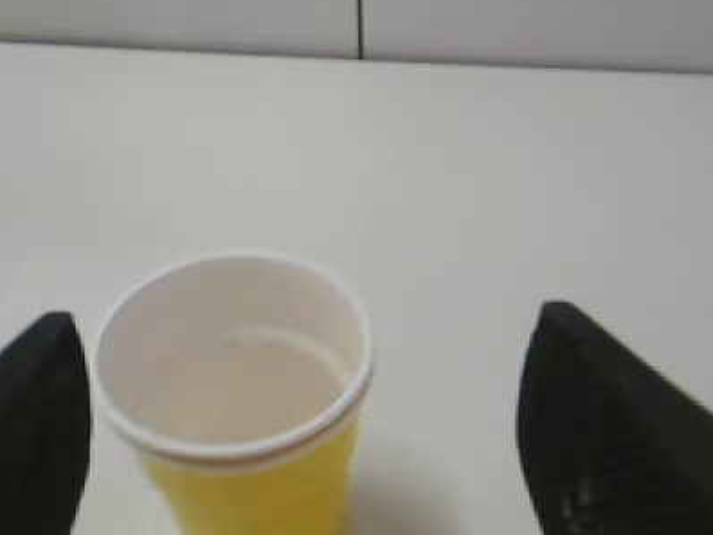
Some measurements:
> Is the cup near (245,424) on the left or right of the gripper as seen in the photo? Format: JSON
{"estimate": "left"}
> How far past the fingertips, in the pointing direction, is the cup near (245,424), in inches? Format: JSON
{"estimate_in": 4.3}
